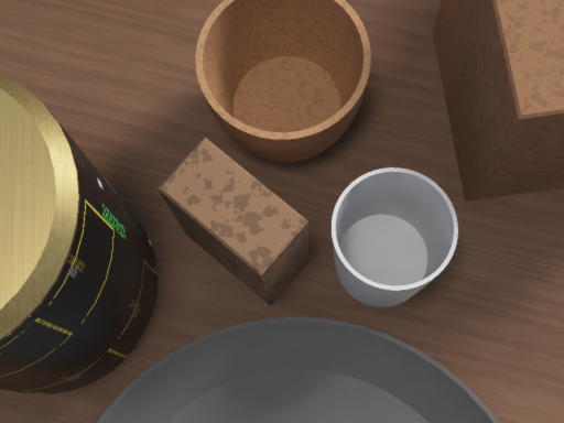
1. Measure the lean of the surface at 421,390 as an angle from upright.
58 degrees
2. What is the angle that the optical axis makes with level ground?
75 degrees
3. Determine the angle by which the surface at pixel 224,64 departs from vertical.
10 degrees
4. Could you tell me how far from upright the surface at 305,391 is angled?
90 degrees
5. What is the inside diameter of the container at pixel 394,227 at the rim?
0.03 meters
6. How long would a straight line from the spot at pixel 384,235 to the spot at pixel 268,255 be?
0.07 meters
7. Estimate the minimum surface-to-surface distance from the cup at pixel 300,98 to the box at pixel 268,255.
0.01 meters
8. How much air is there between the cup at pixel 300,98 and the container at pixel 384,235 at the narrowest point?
0.02 meters
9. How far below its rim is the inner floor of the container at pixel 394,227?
0.04 meters
